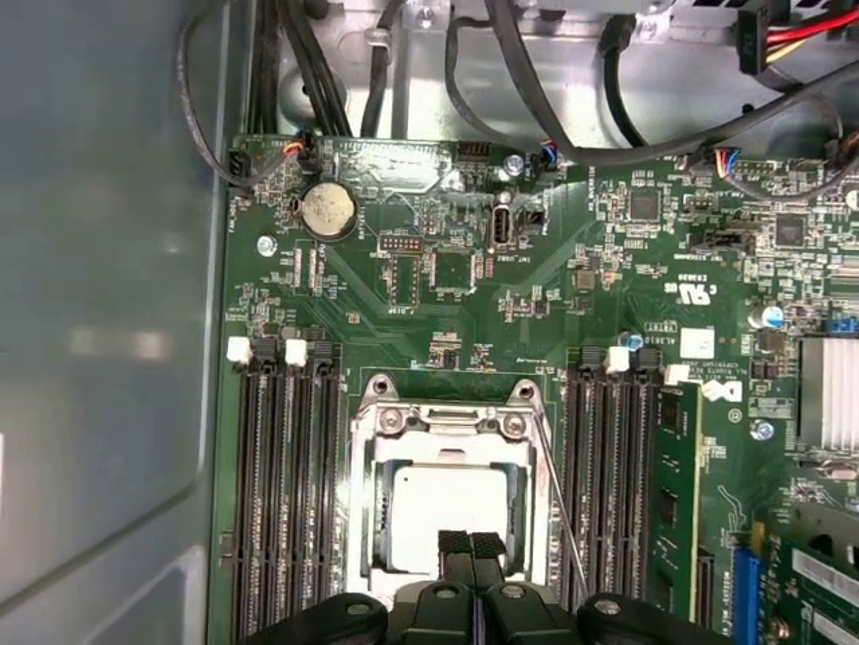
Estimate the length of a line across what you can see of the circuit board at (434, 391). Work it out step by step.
Actual size ≈ 22.4 cm
Edges: (220, 391), (796, 391)
Apparent size = 796 - 220 = 576 px
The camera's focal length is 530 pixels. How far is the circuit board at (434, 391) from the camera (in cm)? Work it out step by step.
Distance from the camera = focal length * actual size / apparent size = 530 * 22.4 / 576 = 20.6 cm
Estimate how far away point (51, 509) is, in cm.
11.7
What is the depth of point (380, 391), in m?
0.205
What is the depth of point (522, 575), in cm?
19.8
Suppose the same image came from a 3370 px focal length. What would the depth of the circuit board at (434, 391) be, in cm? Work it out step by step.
Distance from the camera = focal length * actual size / apparent size = 3370 * 22.4 / 576 = 131.1 cm
